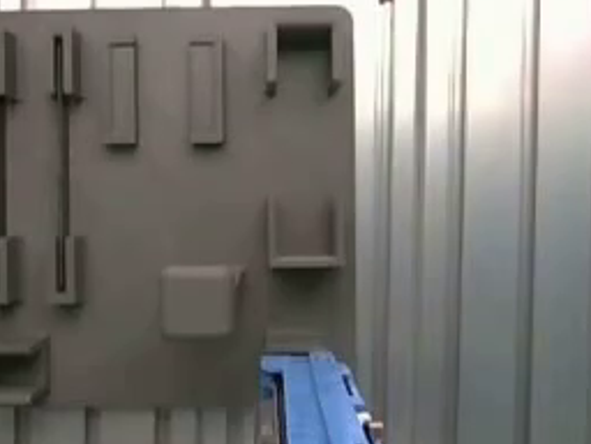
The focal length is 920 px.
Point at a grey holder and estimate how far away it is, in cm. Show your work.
Pixel: (169, 186)
Endpoints: (164, 12), (169, 405)
Apparent size = sqrt((169 - 164)^2 + (405 - 12)^2) = 393 px
Physical size ≈ 21.4 cm
Distance = focal length * physical size / apparent size = 920 * 21.4 / 393 = 50.1 cm
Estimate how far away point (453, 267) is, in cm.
50.3
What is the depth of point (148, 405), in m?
0.503
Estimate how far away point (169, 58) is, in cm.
49.6
